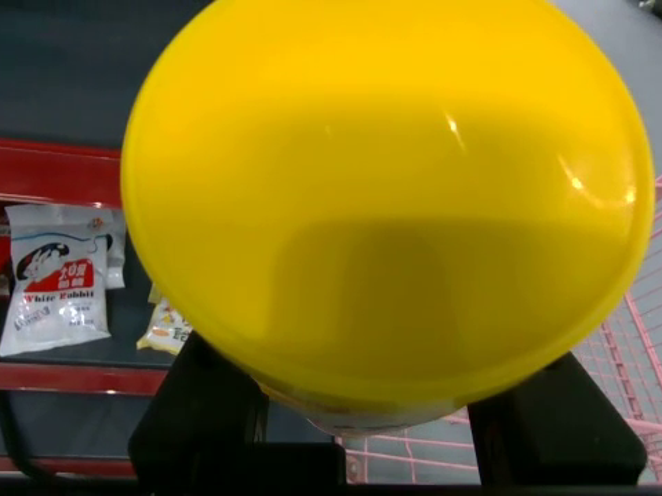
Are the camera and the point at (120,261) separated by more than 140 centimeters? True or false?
False.

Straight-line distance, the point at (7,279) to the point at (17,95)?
Roughly 43.5 centimeters.

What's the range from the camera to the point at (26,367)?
Roughly 59.8 centimeters.

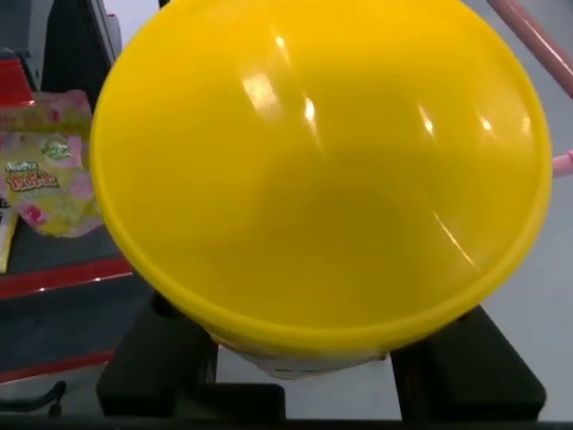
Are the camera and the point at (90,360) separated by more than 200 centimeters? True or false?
False.

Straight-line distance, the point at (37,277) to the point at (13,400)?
Roughly 55.9 centimeters.

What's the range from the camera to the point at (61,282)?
Roughly 67.1 centimeters.

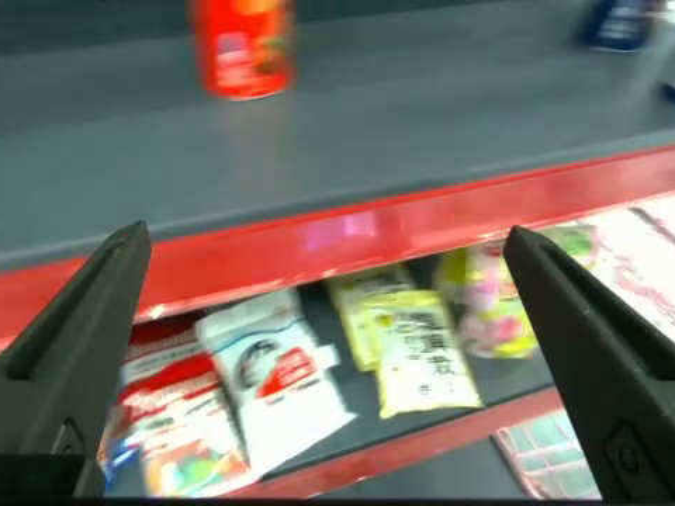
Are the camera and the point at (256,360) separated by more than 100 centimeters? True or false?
False.

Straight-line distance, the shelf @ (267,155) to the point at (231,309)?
Roughly 38.4 centimeters.

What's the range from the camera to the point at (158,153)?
Roughly 29.7 centimeters.

